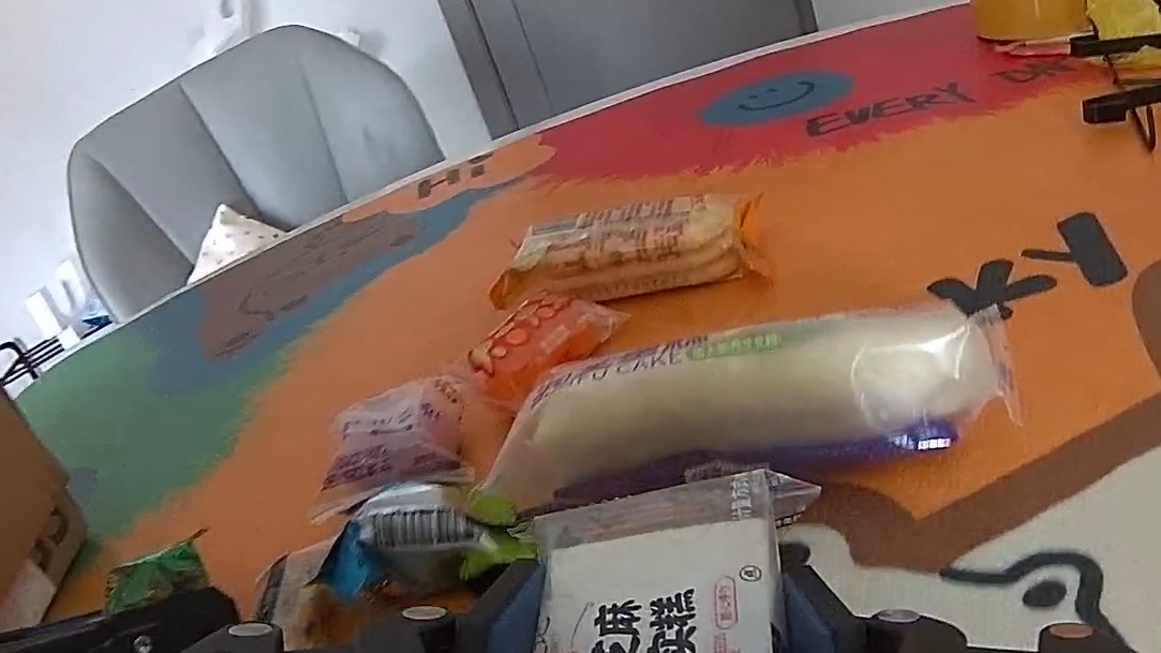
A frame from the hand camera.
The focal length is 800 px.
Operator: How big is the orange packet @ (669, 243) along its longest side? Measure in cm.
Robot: It measures roughly 9.4 cm.
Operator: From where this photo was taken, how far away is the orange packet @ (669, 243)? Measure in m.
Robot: Depth: 0.282 m.
